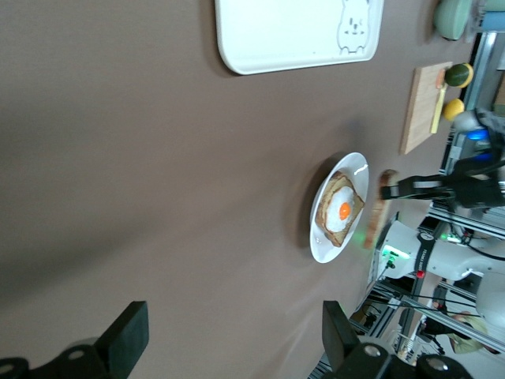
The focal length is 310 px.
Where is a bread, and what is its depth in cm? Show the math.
Position in the image: (339, 181)
Opposite edges: (324, 232), (352, 183)
Apparent size = √((352 − 324)² + (232 − 183)²) = 56 px
Physical size ≈ 10.9 cm
Distance from the camera = focal length × physical size ÷ apparent size = 310 × 10.9 ÷ 56 = 60.3 cm
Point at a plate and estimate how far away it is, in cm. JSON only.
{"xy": [353, 165], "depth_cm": 58.8}
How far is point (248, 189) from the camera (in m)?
0.408
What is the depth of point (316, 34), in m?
0.420
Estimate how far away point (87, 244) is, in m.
0.260
